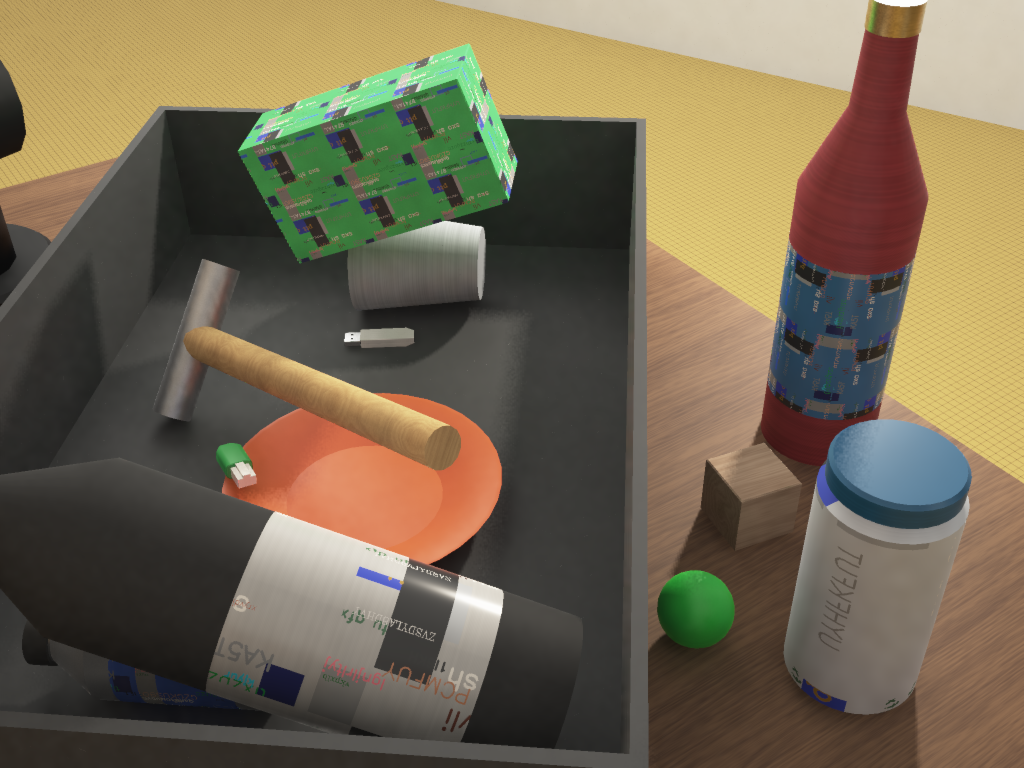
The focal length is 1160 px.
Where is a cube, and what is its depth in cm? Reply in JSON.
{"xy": [750, 496], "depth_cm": 69.1}
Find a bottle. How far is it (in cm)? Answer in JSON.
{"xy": [850, 251], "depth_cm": 67.6}
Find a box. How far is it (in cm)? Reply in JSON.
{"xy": [382, 155], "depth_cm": 78.9}
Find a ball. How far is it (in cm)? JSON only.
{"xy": [695, 609], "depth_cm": 62.8}
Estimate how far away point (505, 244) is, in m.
1.002
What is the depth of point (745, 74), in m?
3.222
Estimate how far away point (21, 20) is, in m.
3.633
